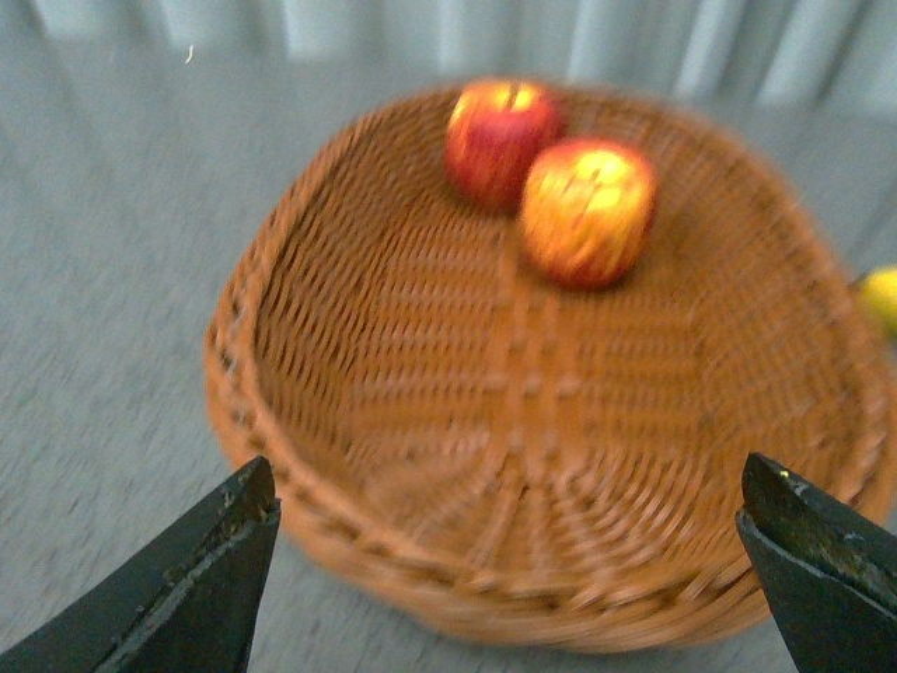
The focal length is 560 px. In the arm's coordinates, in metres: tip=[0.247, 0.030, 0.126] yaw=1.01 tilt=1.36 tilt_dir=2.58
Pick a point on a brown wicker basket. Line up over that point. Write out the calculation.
Brown wicker basket: pixel (509, 452)
Going straight down, the gripper lands at: (479, 588)
Offset right in the image ≈ 0.020 m
Offset up in the image ≈ 0.085 m
Image right, in the arm's axes = (cos(yaw), sin(yaw)) = (cos(1.01), sin(1.01)) = (0.532, 0.847)
Image up, in the arm's axes = (-sin(yaw), cos(yaw)) = (-0.847, 0.532)
Move = offset right * image right + offset up * image up = 0.020 * (0.532, 0.847) + 0.085 * (-0.847, 0.532) = (-0.061, 0.062) m
Goal = tip + move = (0.247, 0.030) + (-0.061, 0.062) = (0.186, 0.092) m
Distance to move = sqrt((-0.061)^2 + 0.062^2) = 0.087 m
Lined up already (within 0.02 m)? 0.087 >= 0.02, so no
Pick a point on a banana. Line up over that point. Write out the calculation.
Banana: pixel (876, 288)
Going straight down, the gripper lands at: (479, 588)
Offset right in the image ≈ 0.221 m
Offset up in the image ≈ 0.178 m
Image right, in the arm's axes = (cos(yaw), sin(yaw)) = (cos(1.01), sin(1.01)) = (0.532, 0.847)
Image up, in the arm's axes = (-sin(yaw), cos(yaw)) = (-0.847, 0.532)
Move = offset right * image right + offset up * image up = 0.221 * (0.532, 0.847) + 0.178 * (-0.847, 0.532) = (-0.033, 0.282) m
Goal = tip + move = (0.247, 0.030) + (-0.033, 0.282) = (0.214, 0.312) m
Distance to move = sqrt((-0.033)^2 + 0.282^2) = 0.284 m
Lined up already (within 0.02 m)? 0.284 >= 0.02, so no
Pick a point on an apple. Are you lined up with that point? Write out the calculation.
Apple: pixel (502, 122)
Going straight down, the gripper lands at: (479, 588)
Offset right in the image ≈ 0.022 m
Offset up in the image ≈ 0.250 m
Image right, in the arm's axes = (cos(yaw), sin(yaw)) = (cos(1.01), sin(1.01)) = (0.532, 0.847)
Image up, in the arm's axes = (-sin(yaw), cos(yaw)) = (-0.847, 0.532)
Move = offset right * image right + offset up * image up = 0.022 * (0.532, 0.847) + 0.250 * (-0.847, 0.532) = (-0.200, 0.152) m
Goal = tip + move = (0.247, 0.030) + (-0.200, 0.152) = (0.047, 0.182) m
Distance to move = sqrt((-0.200)^2 + 0.152^2) = 0.251 m
Lined up (within 0.02 m)? 0.251 >= 0.02, so no
